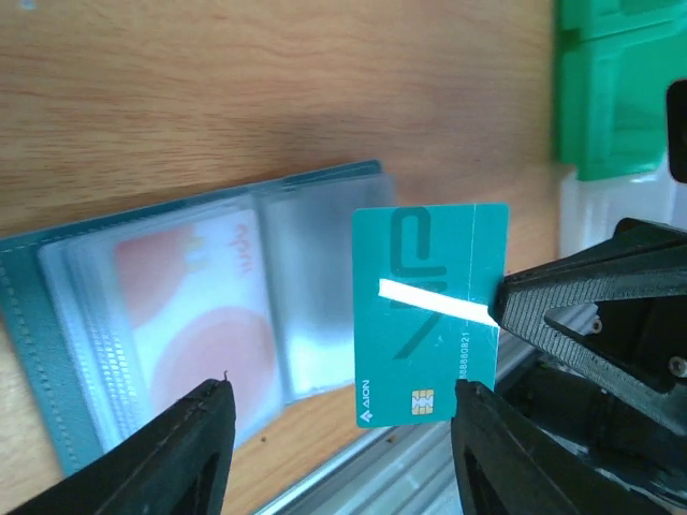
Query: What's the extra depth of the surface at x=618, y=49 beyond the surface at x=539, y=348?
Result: 7.3 inches
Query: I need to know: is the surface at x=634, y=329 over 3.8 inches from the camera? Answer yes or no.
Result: yes
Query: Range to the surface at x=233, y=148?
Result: 6.2 inches
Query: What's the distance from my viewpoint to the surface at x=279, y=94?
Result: 6.7 inches
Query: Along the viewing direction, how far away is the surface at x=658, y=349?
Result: 5.9 inches
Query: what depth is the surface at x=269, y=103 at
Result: 6.5 inches
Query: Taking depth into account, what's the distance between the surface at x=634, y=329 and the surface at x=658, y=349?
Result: 0.5 inches
